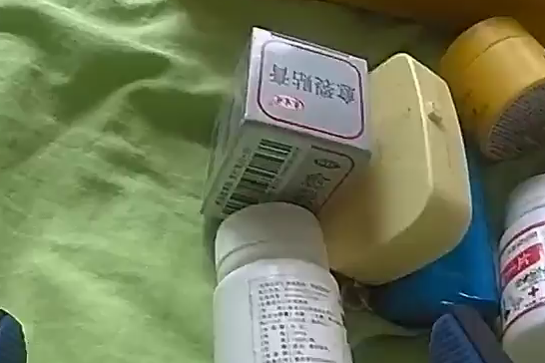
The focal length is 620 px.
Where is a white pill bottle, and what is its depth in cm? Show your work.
Location: (282, 335)
Edge pixels: (212, 328), (344, 320)
Apparent span = sqrt((344 - 212)^2 + (328 - 320)^2) = 132 px
True span ≈ 3.1 cm
Depth = focal length * true span / apparent span = 620 * 3.1 / 132 = 14.6 cm
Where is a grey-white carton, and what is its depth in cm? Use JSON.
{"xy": [292, 126], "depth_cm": 14.6}
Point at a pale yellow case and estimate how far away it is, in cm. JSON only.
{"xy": [407, 185], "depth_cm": 15.4}
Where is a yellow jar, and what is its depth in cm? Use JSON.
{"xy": [507, 86], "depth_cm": 17.6}
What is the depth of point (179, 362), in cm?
15.4
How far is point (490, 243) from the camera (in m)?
0.173
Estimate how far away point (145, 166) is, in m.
0.187
